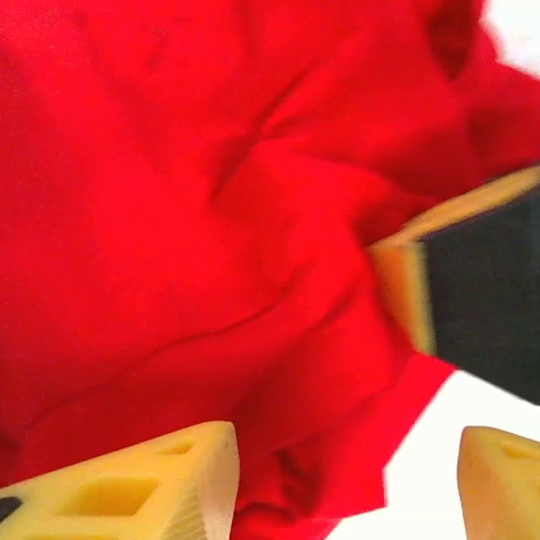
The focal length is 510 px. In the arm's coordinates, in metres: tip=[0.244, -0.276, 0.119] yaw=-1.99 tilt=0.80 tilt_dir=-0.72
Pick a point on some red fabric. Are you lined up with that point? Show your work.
Red fabric: at (186, 134)
Where the gripper would land if lowered straight down: (283, 437)
Gap right in the picture: about -0.039 m
Gap up in the picture: about 0.105 m
Picture right, in the arm's axes = (cos(yaw), sin(yaw)) = (cos(-1.99), sin(-1.99)) = (-0.407, -0.913)
Picture up, in the arm's axes = (-sin(yaw), cos(yaw)) = (0.913, -0.407)
Move = gap right * picture right + gap up * picture up = -0.039 * (-0.407, -0.913) + 0.105 * (0.913, -0.407) = (0.112, -0.007) m
Goal = tip + move = (0.244, -0.276) + (0.112, -0.007) = (0.356, -0.283) m
Length of the move = sqrt(0.112^2 + (-0.007)^2) = 0.112 m
Lined up (within 0.02 m)? 0.112 >= 0.02, so no
